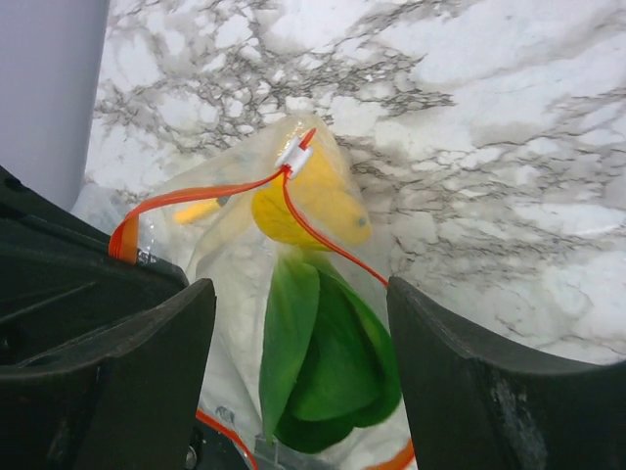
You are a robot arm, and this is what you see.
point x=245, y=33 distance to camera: 464 millimetres
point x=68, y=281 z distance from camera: 155 millimetres
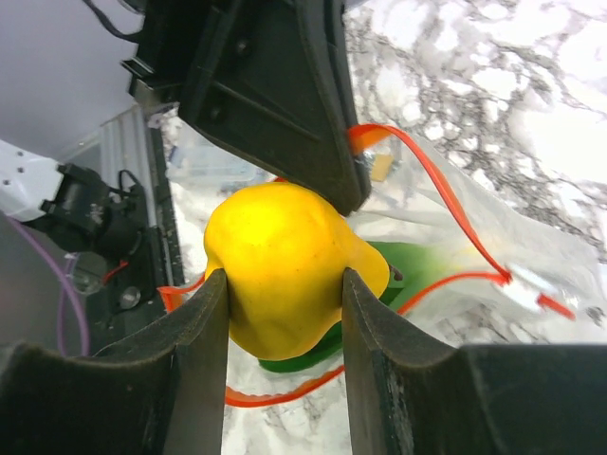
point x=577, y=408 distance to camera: 31 millimetres
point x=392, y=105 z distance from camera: 484 millimetres
